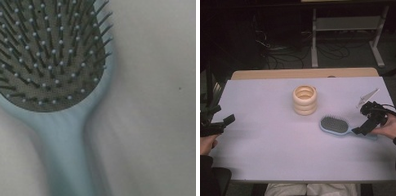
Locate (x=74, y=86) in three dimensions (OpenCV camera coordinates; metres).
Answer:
(-0.012, -0.006, 0.137)

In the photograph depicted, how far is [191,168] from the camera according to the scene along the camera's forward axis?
0.149 metres

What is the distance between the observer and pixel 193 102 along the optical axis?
15.9 cm

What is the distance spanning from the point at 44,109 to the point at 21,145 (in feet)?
0.096

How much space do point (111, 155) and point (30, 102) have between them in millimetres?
54

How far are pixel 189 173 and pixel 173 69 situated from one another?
0.061m

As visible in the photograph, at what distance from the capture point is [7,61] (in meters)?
0.137

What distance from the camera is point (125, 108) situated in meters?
0.155

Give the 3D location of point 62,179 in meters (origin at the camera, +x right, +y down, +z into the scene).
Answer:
(-0.019, 0.043, 0.135)

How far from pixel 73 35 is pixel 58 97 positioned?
34 millimetres

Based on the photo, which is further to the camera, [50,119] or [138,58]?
[138,58]

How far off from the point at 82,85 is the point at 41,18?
1.68 inches

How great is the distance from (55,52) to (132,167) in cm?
7.6

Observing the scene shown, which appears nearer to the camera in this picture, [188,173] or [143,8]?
[188,173]

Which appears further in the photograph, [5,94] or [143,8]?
[143,8]

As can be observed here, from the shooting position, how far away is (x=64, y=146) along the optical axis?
13.8 centimetres

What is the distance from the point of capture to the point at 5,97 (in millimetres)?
134

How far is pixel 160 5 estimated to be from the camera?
0.174 m

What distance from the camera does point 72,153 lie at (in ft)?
0.453

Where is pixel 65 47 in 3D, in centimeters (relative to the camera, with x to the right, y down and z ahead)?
(-1.7, -2.6, 14.0)

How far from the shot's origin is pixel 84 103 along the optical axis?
0.464 ft
